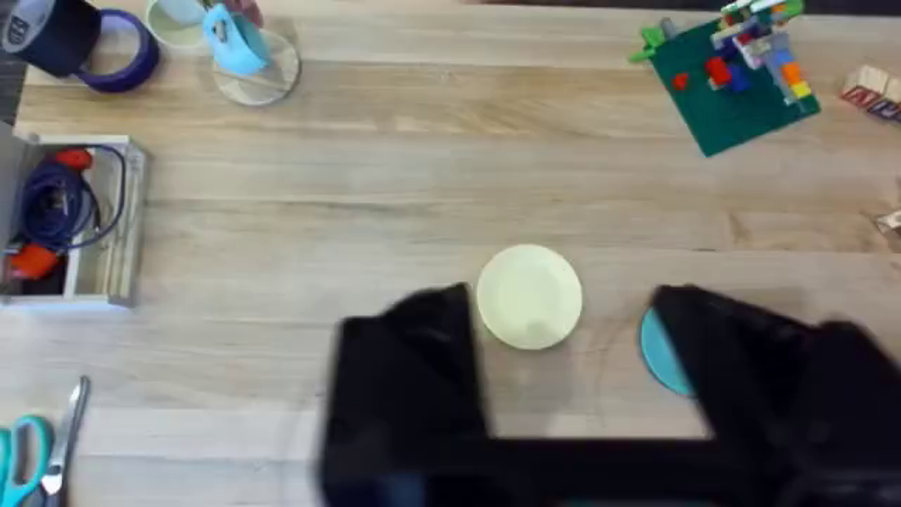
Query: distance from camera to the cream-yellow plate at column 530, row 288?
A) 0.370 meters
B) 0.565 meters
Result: B
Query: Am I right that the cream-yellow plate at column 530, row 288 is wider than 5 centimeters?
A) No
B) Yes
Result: B
